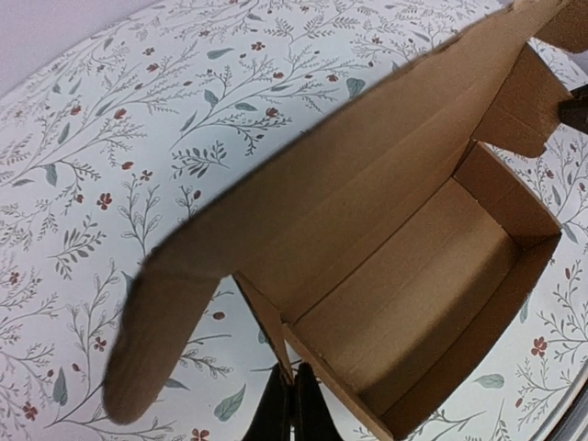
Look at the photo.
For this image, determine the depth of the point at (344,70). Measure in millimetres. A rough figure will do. 305 mm
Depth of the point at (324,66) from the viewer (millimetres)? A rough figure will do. 308 mm
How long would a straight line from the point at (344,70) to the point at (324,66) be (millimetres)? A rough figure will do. 22 mm
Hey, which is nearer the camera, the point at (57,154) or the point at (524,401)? the point at (524,401)
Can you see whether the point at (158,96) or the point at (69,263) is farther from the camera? the point at (158,96)
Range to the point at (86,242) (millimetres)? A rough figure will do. 232 mm
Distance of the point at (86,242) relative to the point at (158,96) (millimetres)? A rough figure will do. 168 mm
